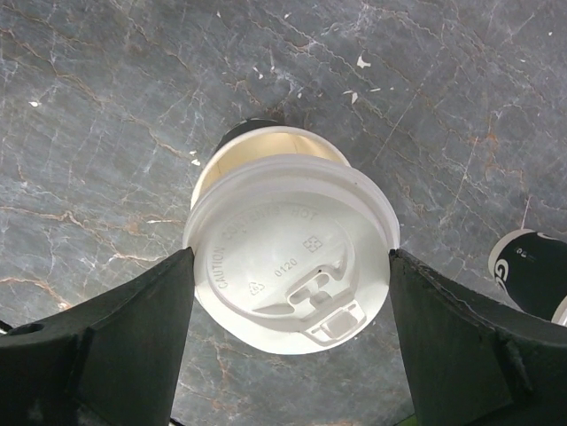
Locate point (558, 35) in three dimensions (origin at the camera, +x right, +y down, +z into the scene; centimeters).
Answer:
(21.8, -14.1, 29.4)

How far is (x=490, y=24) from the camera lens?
0.28m

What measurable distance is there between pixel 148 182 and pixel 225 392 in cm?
22.9

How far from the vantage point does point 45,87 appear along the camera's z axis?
0.26 metres

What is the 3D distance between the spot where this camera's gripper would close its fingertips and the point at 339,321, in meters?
0.04

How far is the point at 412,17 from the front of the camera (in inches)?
10.74

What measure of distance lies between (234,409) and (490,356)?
1.259 feet

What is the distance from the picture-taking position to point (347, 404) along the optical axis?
1.387 feet

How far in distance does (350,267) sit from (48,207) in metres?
0.24

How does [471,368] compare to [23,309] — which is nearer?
[471,368]

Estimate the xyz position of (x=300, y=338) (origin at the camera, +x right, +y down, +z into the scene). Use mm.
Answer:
(7, 53, 160)

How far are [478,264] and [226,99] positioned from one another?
0.29 m

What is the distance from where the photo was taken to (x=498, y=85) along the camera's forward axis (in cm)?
30.3

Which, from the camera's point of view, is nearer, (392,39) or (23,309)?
(392,39)

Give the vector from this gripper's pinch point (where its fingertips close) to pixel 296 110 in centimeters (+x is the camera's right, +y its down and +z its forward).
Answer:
(0.7, -9.4, 13.7)

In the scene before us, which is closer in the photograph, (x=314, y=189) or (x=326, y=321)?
(x=314, y=189)

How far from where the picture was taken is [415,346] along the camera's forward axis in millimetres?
114

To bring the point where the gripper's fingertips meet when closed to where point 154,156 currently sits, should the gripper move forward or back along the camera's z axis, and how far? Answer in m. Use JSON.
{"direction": "forward", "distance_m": 0.135}

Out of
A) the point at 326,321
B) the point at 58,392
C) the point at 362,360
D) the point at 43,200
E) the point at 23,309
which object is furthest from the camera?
the point at 362,360

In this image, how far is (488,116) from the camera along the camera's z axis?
1.024ft

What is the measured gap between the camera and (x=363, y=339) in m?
0.39

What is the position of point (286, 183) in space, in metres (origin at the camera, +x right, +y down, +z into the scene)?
(0.001, -0.010, 0.136)

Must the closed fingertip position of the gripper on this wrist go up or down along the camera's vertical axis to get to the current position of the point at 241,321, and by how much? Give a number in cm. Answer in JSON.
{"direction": "down", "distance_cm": 2.7}

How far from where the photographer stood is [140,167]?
0.29 m

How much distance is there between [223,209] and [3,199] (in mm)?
227

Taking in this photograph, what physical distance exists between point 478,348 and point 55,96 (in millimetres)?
285

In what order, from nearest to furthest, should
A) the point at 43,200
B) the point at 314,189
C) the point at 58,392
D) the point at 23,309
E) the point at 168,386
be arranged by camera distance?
1. the point at 58,392
2. the point at 168,386
3. the point at 314,189
4. the point at 43,200
5. the point at 23,309
